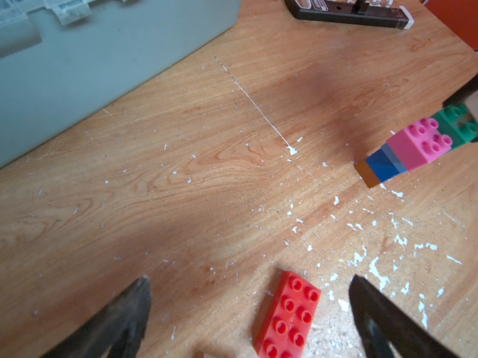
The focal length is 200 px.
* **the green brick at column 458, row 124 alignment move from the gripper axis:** 19.7 cm right, 4.1 cm up
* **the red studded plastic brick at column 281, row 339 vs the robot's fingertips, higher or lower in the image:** lower
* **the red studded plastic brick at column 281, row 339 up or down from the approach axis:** down
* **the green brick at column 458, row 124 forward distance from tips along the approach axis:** 12.4 cm
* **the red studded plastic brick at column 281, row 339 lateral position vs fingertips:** 2.7 cm right
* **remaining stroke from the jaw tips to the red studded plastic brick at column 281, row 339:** 2.5 cm
